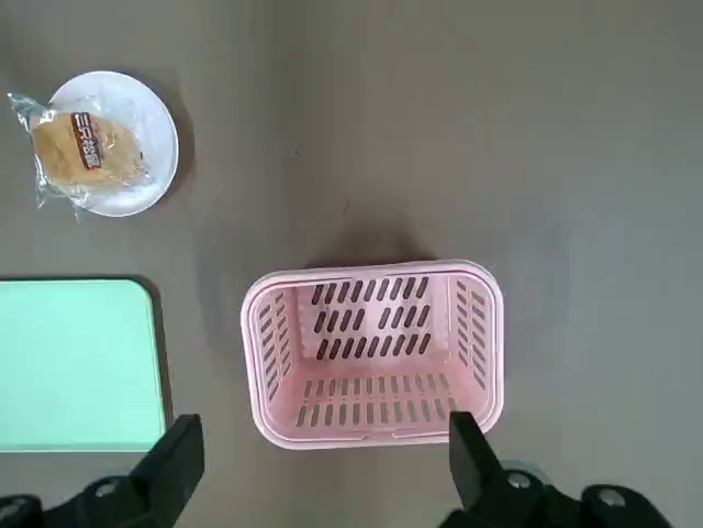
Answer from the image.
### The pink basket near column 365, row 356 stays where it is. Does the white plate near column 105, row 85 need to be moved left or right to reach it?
right

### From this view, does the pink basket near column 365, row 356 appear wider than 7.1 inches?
yes

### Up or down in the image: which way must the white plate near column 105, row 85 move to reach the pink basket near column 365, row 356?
down

